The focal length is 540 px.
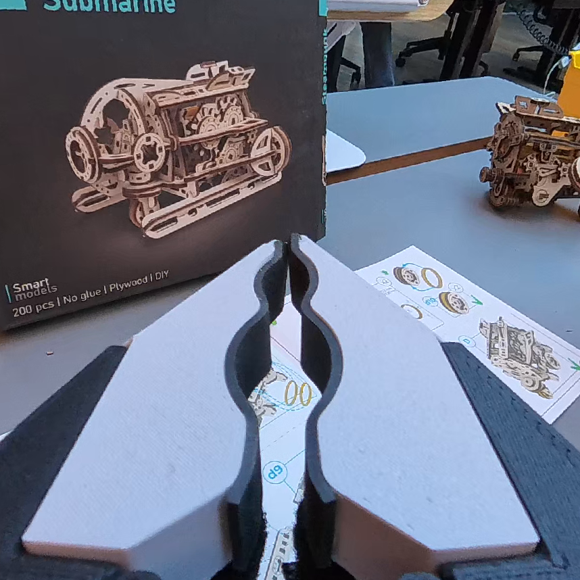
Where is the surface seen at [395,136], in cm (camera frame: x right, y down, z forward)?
(10.8, -15.5, 55.2)

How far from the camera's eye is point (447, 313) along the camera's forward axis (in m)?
0.328

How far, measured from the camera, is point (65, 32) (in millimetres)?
225

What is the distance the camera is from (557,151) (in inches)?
17.23

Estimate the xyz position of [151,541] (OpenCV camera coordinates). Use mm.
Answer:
(-16, 30, 65)

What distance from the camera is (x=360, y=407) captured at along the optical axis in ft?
0.273

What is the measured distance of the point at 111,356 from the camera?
0.095 metres

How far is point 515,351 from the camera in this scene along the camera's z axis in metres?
0.310

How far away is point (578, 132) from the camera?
44.1 cm

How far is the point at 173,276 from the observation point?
294mm

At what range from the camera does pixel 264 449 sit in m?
0.227
